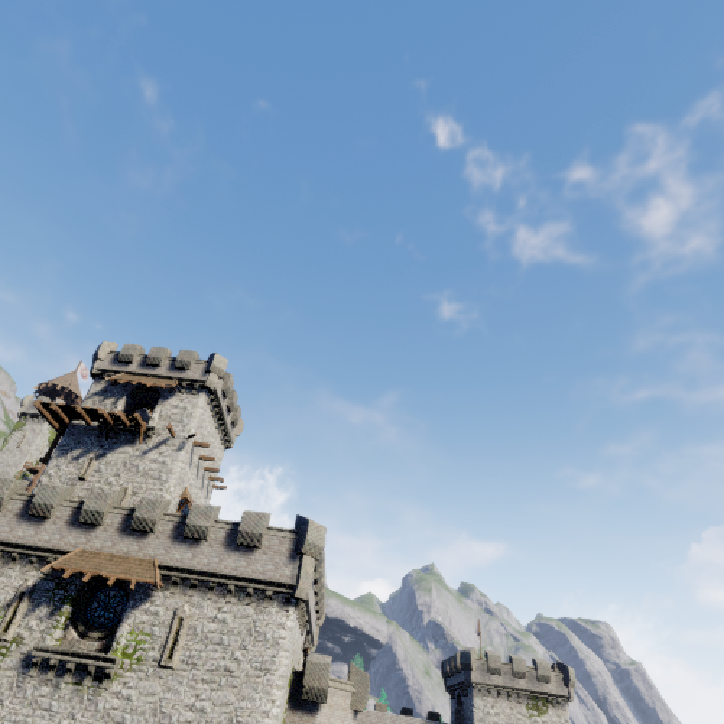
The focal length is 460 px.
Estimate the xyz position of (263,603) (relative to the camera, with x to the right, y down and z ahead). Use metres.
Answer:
(-5.13, 12.56, 22.90)

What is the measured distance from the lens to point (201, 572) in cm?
2321

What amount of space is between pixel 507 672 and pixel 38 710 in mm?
45598

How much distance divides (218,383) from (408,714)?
144ft

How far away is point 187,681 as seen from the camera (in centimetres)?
2047

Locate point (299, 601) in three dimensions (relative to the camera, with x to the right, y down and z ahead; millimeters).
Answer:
(-3321, 12680, 23406)

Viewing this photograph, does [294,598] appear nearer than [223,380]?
Yes

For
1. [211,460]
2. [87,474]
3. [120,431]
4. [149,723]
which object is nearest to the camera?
[149,723]

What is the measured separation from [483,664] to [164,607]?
40.4 meters

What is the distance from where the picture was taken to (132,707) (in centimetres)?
1963

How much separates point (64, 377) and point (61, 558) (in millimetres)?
63118

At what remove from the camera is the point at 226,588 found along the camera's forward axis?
23.2 meters

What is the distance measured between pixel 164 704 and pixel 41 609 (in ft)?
26.8

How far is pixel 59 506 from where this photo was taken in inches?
976

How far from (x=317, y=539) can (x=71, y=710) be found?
13501 mm

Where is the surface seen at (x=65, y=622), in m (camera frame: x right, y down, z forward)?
(-15.01, 13.26, 21.59)

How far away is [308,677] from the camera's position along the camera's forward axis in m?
24.0

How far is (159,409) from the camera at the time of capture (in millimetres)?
35999

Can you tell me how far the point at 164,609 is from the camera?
22.3m

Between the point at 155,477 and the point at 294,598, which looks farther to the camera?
the point at 155,477

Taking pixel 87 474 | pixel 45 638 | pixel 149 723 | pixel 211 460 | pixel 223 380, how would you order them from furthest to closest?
1. pixel 223 380
2. pixel 211 460
3. pixel 87 474
4. pixel 45 638
5. pixel 149 723

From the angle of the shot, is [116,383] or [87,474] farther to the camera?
[116,383]

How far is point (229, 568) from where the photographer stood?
2346 cm
